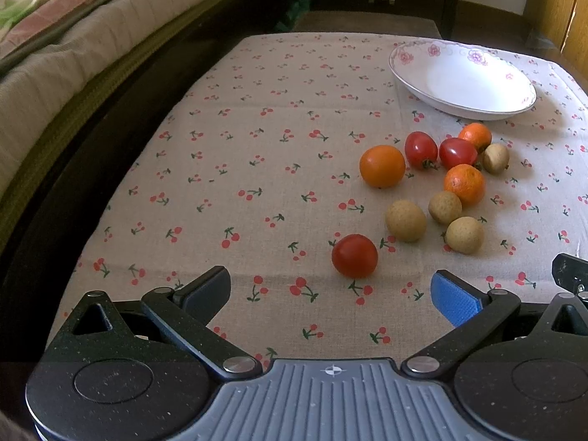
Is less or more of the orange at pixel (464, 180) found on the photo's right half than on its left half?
more
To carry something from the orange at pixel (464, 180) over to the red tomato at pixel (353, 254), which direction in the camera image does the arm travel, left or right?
left
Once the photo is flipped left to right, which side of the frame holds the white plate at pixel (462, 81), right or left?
left
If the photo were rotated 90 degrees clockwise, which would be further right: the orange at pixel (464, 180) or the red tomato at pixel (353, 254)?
the orange
